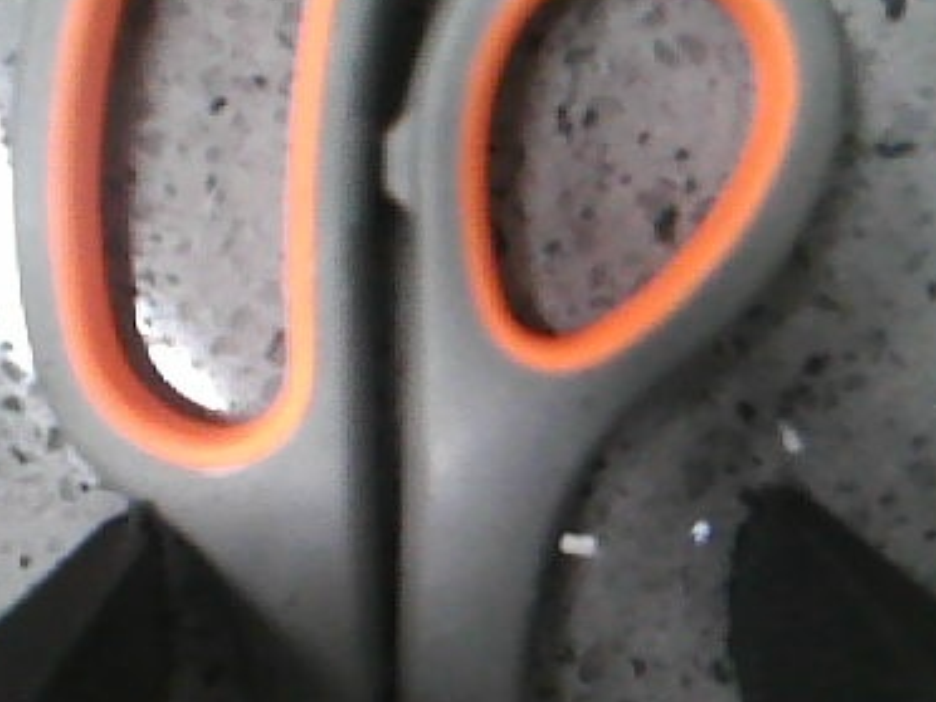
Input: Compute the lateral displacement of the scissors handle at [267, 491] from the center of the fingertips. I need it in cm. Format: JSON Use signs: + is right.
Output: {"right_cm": -1.9}
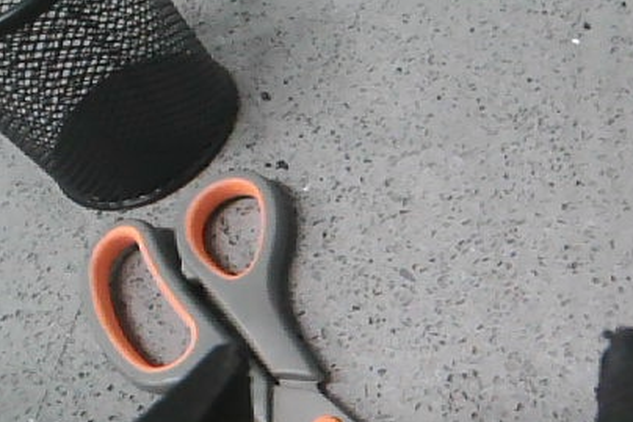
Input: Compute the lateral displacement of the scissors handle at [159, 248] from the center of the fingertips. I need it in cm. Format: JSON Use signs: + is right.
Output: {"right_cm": -9.5}
